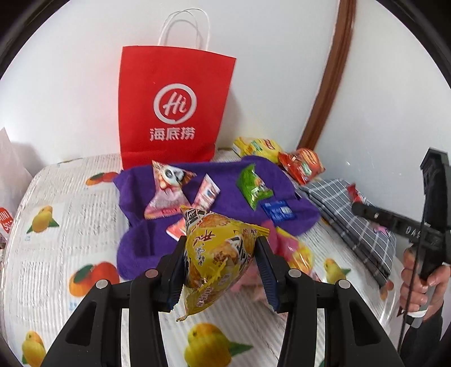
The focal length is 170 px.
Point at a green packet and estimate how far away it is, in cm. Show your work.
Location: (254, 186)
Edges: (242, 170), (262, 199)
Size in the image = sqrt((262 - 242)**2 + (199 - 170)**2) = 35 px
Actual size ~ 7.3 cm
Depth = focal length * actual size / size in the image = 170 * 7.3 / 35 = 35.5 cm
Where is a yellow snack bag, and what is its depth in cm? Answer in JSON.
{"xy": [218, 254], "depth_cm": 7.5}
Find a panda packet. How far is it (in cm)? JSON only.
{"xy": [166, 183], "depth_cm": 25.8}
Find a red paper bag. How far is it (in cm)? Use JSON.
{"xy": [172, 110], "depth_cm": 29.9}
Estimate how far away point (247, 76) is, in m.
0.415
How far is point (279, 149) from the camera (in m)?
0.538
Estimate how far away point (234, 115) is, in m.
0.493
